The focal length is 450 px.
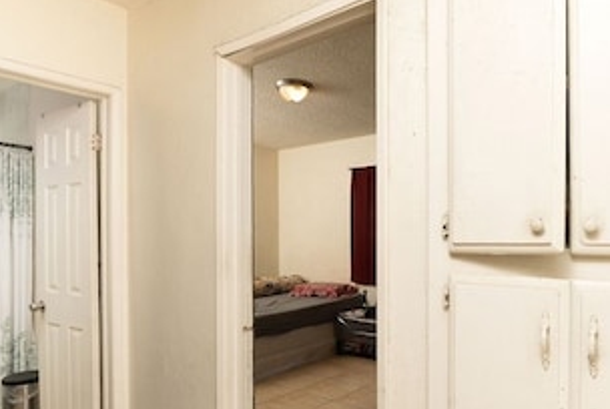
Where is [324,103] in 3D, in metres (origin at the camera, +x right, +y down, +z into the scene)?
(0.24, -0.96, 4.44)

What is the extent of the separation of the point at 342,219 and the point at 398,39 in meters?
4.67

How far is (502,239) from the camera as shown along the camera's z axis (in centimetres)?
110

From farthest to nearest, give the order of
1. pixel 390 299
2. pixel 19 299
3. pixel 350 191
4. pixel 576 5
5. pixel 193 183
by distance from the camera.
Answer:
1. pixel 350 191
2. pixel 19 299
3. pixel 193 183
4. pixel 390 299
5. pixel 576 5

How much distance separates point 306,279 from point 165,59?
4365mm

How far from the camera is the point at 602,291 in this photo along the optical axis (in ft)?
3.14

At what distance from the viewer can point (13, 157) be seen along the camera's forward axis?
3817mm

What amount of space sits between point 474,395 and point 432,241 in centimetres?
44

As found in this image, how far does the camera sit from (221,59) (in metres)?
2.04

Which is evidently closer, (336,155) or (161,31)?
(161,31)

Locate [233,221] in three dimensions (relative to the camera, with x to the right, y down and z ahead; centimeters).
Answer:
(-28, 8, 200)

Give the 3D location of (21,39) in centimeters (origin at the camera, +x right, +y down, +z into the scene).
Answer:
(-128, -75, 235)

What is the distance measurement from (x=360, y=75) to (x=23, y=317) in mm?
3148

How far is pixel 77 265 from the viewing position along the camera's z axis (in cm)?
269

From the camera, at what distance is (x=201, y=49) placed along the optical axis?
216cm

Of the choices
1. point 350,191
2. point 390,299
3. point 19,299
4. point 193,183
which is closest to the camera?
point 390,299

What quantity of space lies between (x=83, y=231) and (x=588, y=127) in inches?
99.0

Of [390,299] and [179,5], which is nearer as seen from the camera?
[390,299]

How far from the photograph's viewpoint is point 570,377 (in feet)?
3.24

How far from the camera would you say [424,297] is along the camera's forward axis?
1.30 meters

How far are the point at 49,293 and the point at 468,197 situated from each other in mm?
2690

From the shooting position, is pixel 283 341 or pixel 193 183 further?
pixel 283 341

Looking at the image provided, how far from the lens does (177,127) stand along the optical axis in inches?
89.5
